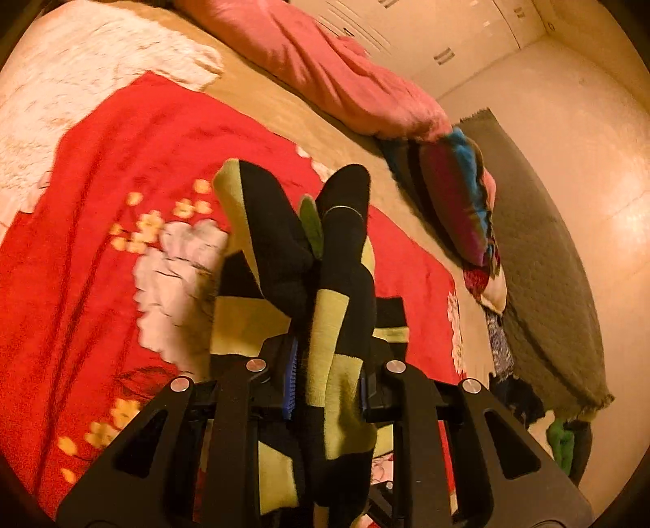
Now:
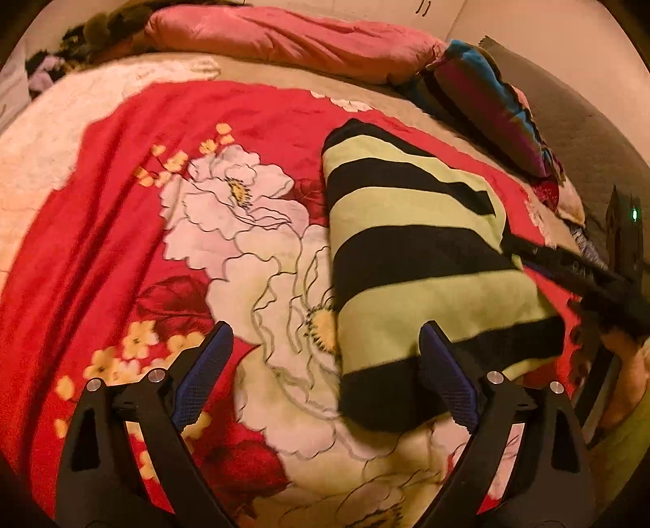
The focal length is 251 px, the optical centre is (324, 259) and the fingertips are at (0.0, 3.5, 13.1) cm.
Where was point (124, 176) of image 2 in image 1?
[98, 228]
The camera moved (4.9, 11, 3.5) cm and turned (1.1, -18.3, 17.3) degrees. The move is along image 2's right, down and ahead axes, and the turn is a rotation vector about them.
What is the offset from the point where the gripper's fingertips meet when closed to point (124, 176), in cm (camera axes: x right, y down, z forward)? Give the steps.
In image 1: (98, 228)
Lens distortion: too large to triangulate
Depth ≈ 17.3 cm
Right of the camera ≈ -19.3 cm
Down from the camera ≈ -8.0 cm
Offset = (right, down, depth) - fingertips = (-19.3, -8.0, 17.3) - (0.0, 3.5, 13.1) = (-19.3, -11.5, 4.2) cm
If I closed now, would that point be between the fingertips? no
